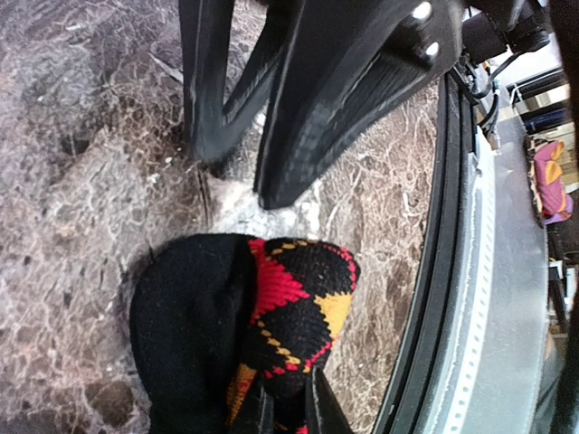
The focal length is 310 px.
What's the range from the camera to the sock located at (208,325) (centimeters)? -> Approximately 9.2 centimeters.
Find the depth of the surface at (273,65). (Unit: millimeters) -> Approximately 97 millimeters.
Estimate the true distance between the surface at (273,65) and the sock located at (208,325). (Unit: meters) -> Approximately 0.088 meters.
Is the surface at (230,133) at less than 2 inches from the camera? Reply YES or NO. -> NO.
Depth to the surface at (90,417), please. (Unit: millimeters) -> Approximately 71 millimeters.
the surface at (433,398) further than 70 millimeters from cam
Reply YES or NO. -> YES.
